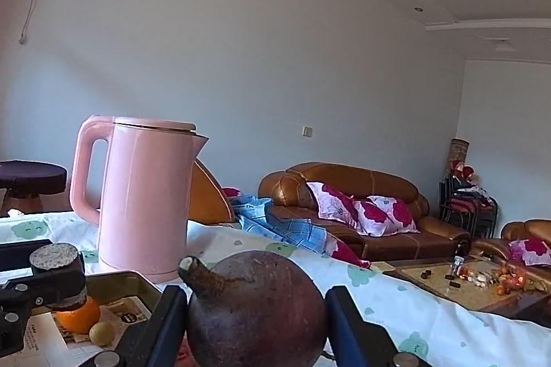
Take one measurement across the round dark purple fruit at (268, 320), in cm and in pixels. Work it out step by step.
Physical size ≈ 4.3 cm
Edge pixels: (186, 328), (327, 315)
Size in pixels = √((327 − 186)² + (328 − 315)²) = 142 px
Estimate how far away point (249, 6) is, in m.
2.555
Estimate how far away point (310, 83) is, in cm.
297.9
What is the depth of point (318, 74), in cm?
300.1
